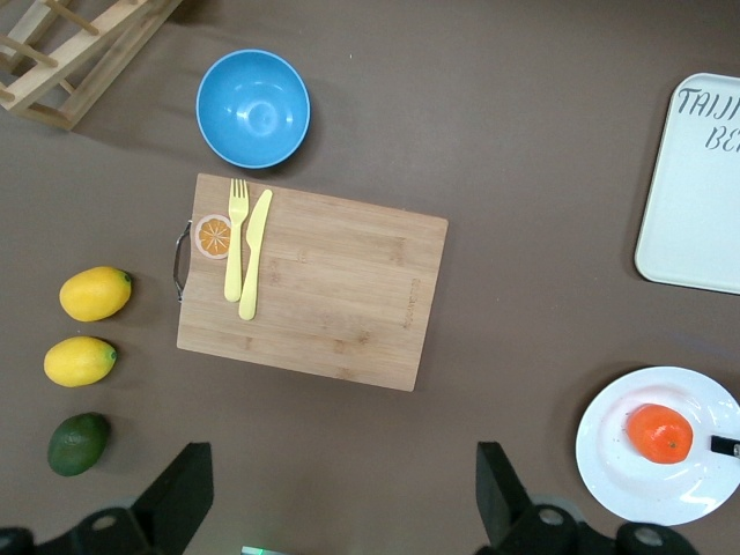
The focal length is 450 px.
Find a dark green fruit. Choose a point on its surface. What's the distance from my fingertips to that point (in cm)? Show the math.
Where the fingertips would meet: at (345, 451), depth ≈ 16.4 cm
Dark green fruit: at (78, 442), depth ≈ 57.9 cm
Ahead = object depth − fingertip depth = 57.9 − 16.4 = 41.5 cm
Right of the fingertips ≈ -37.6 cm
Down from the fingertips ≈ 14.6 cm
Straight-line distance = √(ahead² + right² + down²) = √(41.5² + (-37.6)² + 14.6²) = 57.9 cm
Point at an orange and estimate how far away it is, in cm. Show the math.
Pixel: (659, 433)
Edge pixels: (660, 405), (660, 463)
Size in pixels = 463 − 405 = 58 px
True size ≈ 7.4 cm
Depth = focal length × true size / size in pixels = 450 × 7.4 / 58 = 57.4 cm
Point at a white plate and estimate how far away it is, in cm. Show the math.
Pixel: (641, 490)
Edge pixels: (576, 446), (709, 446)
Size in pixels = 709 − 576 = 133 px
True size ≈ 19.3 cm
Depth = focal length × true size / size in pixels = 450 × 19.3 / 133 = 65.3 cm
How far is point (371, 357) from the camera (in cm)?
60.5
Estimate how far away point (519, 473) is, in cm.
63.8
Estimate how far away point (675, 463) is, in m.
0.58
